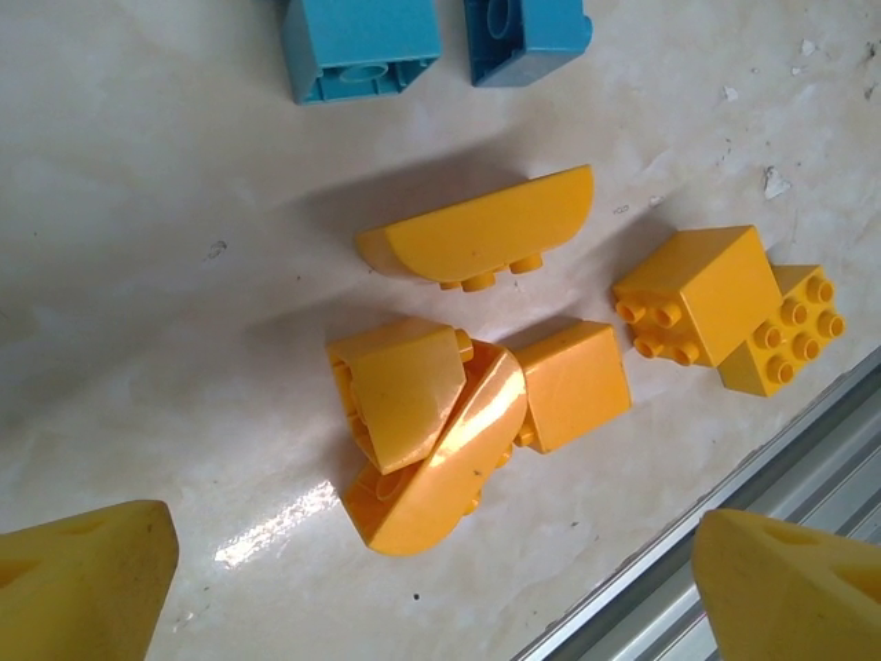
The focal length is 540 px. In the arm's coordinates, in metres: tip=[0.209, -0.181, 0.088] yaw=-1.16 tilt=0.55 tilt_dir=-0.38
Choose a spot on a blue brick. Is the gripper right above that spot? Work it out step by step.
Blue brick: pixel (521, 40)
Where the gripper would land: (336, 430)
Gap right in the image ≈ 0.044 m
Gap up in the image ≈ 0.108 m
Image right, in the arm's axes = (cos(yaw), sin(yaw)) = (cos(-1.16), sin(-1.16)) = (0.399, -0.917)
Image up, in the arm's axes = (-sin(yaw), cos(yaw)) = (0.917, 0.399)
Move = gap right · image right + gap up · image up = 0.044 · (0.399, -0.917) + 0.108 · (0.917, 0.399) = (0.117, 0.003) m
Goal = tip + move = (0.209, -0.181) + (0.117, 0.003) = (0.326, -0.178) m
Length of the move = √(0.117² + 0.003²) = 0.117 m
Lined up (within 0.02 m)? 0.117 ≥ 0.02, so no
